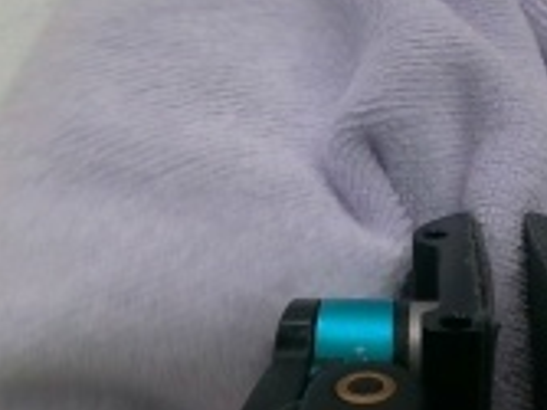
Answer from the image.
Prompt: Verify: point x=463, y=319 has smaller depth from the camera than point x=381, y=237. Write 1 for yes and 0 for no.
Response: 1

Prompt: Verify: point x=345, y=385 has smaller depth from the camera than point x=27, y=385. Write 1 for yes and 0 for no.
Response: 1

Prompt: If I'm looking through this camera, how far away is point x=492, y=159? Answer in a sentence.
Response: Its depth is about 107 mm.

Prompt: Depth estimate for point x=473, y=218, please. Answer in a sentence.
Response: It's about 99 mm away.

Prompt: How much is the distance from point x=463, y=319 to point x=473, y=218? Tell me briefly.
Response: Estimated: 26 mm.

